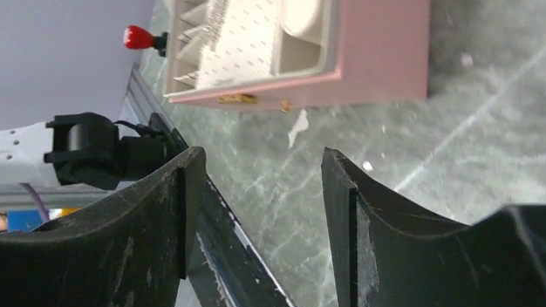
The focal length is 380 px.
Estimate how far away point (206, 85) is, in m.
0.296
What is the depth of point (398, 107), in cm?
24.9
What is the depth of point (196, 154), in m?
0.137
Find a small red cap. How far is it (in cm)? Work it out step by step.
Pixel: (139, 38)
Edges: (124, 37), (153, 37)
Size in the image = 153 − 124 = 29 px
Actual size ≈ 4.0 cm
Depth = focal length × actual size ÷ size in the image = 380 × 4.0 ÷ 29 = 52.4 cm
